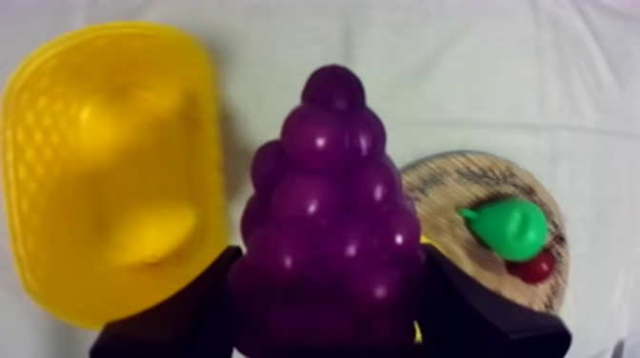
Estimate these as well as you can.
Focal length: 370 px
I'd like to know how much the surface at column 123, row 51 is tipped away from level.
approximately 88 deg
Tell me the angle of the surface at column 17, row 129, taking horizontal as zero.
approximately 83 deg
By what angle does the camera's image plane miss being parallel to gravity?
approximately 83 deg
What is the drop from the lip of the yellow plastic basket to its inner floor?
approximately 4.3 inches
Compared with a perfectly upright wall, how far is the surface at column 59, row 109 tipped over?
approximately 5 deg
